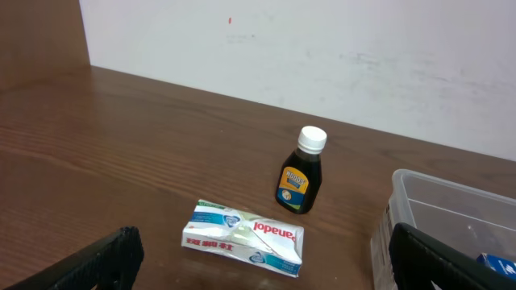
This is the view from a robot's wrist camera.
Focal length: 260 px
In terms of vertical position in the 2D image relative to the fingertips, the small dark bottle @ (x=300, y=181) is further up.
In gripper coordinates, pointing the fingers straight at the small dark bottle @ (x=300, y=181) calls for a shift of 5 centimetres to the right and 11 centimetres down.
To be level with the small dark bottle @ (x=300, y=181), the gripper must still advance 19 centimetres.
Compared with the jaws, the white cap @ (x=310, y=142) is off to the right.
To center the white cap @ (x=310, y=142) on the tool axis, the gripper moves 6 centimetres to the right and 5 centimetres down.
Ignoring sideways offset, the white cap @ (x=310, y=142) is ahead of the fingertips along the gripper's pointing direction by 19 centimetres.
